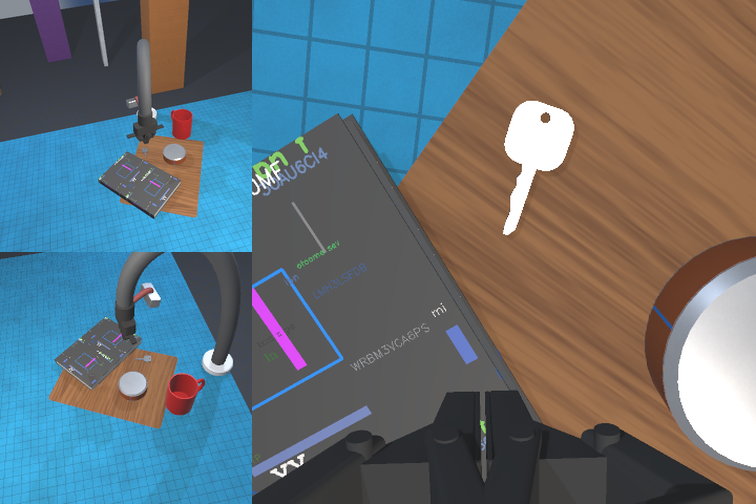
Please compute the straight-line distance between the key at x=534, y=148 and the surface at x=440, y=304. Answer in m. 0.069
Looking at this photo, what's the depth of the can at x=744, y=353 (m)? 0.204
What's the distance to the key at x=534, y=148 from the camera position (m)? 0.218
